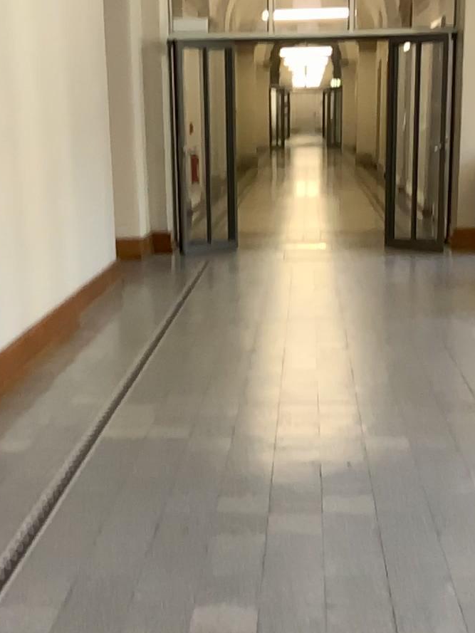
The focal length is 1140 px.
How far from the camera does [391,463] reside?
4681 mm

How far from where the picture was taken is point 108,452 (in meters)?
4.90

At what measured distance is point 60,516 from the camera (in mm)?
4185

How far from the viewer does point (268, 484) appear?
449 cm

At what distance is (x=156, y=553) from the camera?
150 inches
